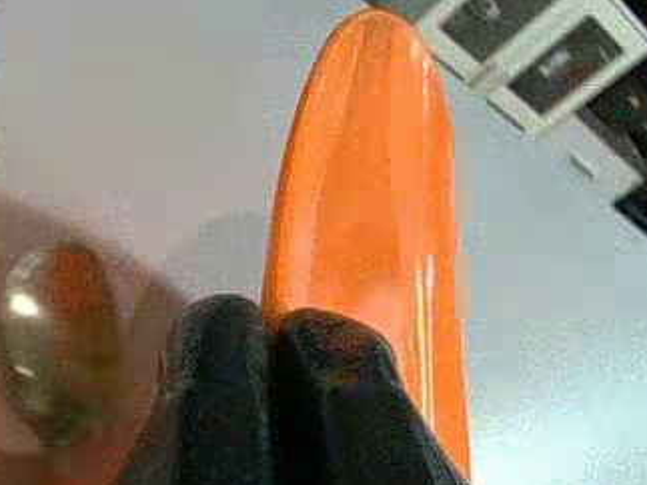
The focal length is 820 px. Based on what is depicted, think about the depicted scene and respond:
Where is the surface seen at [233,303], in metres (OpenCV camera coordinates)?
(-0.011, 0.007, 0.094)

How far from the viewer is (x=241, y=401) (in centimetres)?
7.4

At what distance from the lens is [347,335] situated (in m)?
0.089

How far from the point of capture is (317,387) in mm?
77

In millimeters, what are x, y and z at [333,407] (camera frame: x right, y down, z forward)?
(1, 15, 74)

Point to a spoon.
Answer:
(61, 335)

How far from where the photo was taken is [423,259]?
21.4 centimetres

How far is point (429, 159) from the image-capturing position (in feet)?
0.706

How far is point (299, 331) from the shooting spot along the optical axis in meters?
0.092

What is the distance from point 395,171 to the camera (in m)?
0.190

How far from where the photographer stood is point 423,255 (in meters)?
0.213
